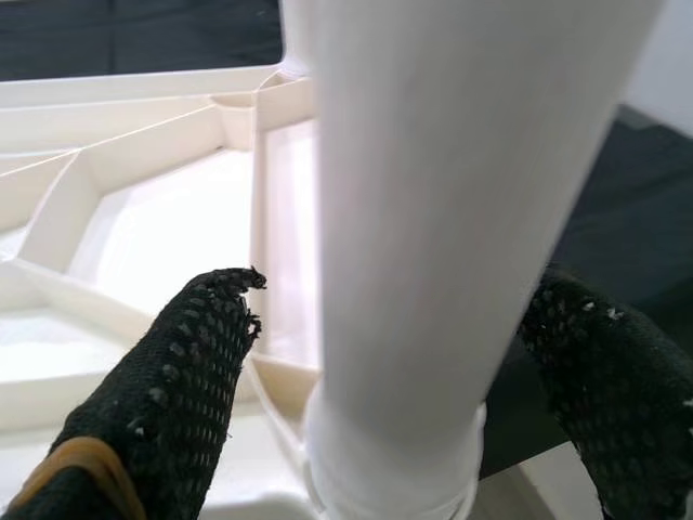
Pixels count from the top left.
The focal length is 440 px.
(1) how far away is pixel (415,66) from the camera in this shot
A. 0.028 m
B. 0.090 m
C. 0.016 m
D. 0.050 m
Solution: D
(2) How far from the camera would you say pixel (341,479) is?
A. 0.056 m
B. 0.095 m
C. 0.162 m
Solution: B
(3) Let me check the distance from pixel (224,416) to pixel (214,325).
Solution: 0.016 m
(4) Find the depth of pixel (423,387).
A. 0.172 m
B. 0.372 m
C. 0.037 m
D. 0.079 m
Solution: D
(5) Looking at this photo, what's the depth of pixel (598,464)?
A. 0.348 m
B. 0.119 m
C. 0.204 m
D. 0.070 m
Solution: D
